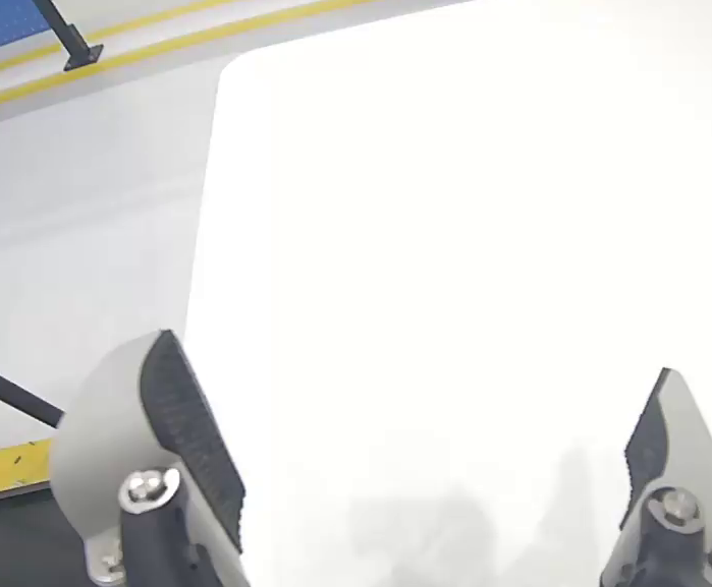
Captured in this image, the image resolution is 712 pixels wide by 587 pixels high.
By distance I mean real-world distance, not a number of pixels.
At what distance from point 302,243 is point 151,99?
179.4 centimetres

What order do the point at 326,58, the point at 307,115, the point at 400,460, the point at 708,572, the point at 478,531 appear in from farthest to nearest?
the point at 326,58 > the point at 307,115 > the point at 400,460 > the point at 478,531 > the point at 708,572

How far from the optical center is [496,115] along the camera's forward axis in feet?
1.046

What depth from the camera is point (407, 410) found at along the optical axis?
20.7 centimetres

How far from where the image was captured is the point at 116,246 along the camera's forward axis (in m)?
1.403

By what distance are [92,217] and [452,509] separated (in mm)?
1590

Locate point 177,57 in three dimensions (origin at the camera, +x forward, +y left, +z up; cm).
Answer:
(195.3, 65.8, 87.2)

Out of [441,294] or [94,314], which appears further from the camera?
[94,314]

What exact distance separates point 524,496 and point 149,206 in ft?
4.893

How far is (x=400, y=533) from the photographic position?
0.176 m

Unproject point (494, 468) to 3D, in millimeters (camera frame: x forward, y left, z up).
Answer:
(182, -55, -69)

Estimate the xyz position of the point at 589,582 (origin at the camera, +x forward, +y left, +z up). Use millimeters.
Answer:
(150, -80, -100)

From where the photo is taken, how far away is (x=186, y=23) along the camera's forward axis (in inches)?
75.12

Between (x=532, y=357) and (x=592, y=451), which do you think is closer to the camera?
(x=592, y=451)

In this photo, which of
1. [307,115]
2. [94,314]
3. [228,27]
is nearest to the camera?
[307,115]

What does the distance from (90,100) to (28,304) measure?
3.225 feet

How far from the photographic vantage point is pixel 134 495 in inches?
3.15

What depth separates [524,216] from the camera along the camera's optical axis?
0.852 ft

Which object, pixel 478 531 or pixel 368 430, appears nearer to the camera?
pixel 478 531

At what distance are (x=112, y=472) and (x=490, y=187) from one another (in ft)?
0.805

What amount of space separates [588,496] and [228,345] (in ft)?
0.591

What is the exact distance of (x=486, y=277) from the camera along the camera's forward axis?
24.0 centimetres

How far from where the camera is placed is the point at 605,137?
11.16 inches
